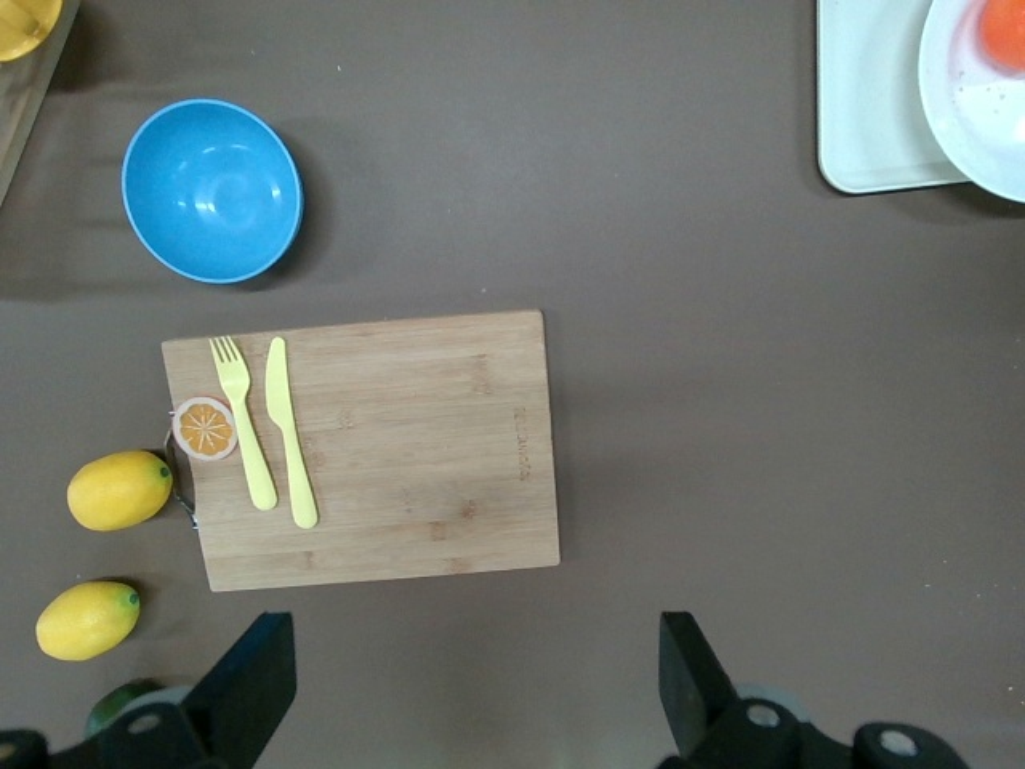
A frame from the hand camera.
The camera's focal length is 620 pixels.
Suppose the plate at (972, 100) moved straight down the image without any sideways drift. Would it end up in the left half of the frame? no
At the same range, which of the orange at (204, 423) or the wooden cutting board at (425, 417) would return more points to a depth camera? the wooden cutting board
